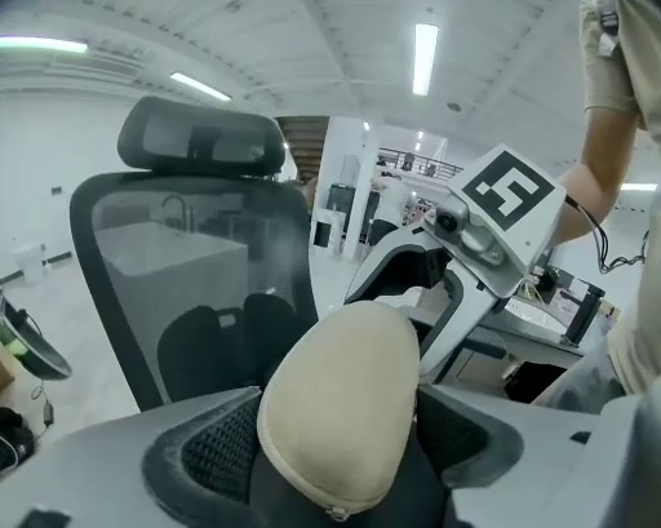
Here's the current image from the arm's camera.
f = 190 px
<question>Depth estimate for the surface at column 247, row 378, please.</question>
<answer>36.9 centimetres</answer>
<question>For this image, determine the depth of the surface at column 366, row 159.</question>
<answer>339.8 centimetres</answer>
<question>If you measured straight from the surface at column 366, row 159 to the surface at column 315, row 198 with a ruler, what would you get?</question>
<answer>123.2 centimetres</answer>
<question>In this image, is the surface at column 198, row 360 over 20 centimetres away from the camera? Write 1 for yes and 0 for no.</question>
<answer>1</answer>
